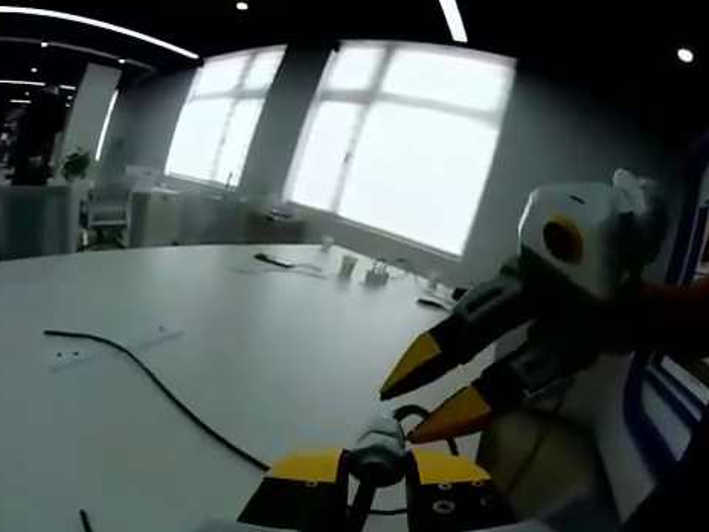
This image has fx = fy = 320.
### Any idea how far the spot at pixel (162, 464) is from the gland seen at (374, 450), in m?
0.33m

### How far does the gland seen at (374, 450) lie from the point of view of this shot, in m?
0.10m

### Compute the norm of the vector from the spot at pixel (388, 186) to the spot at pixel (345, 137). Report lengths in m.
0.67m

